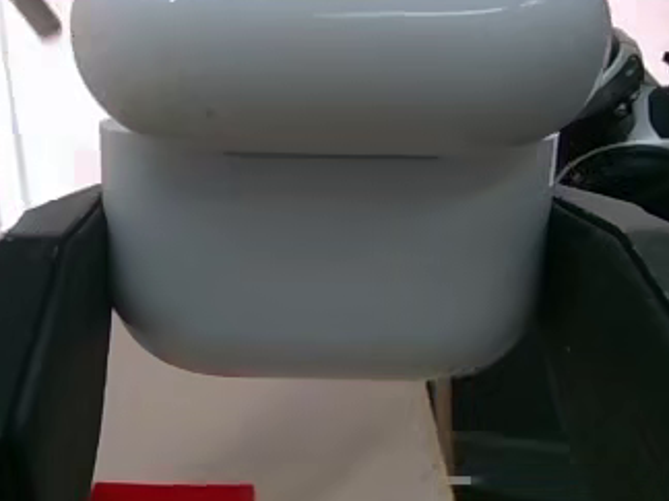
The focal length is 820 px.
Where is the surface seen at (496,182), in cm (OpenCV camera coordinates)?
(1.7, -0.7, 8.6)

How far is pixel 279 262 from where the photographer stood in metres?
0.09

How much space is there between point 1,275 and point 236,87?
0.093ft

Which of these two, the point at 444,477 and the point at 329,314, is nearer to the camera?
the point at 329,314

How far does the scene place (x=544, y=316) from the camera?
99 millimetres

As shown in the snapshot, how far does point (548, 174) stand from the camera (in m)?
0.09

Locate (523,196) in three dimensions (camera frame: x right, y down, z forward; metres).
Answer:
(0.020, -0.006, 0.088)

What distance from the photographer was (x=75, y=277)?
0.08 meters

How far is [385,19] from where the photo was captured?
0.237 ft

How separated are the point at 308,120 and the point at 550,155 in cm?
2.8

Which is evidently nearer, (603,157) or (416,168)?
(416,168)

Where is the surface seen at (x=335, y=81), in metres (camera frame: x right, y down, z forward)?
(0.000, -0.016, 0.074)

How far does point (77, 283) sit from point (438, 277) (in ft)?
0.12

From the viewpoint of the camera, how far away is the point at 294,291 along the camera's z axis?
3.49 inches

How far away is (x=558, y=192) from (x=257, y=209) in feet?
0.12

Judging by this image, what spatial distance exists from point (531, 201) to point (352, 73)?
27 millimetres

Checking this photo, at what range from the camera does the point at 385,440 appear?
0.38 meters

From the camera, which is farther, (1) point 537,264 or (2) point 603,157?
(2) point 603,157

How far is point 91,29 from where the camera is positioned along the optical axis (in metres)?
0.07

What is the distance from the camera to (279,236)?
0.09m
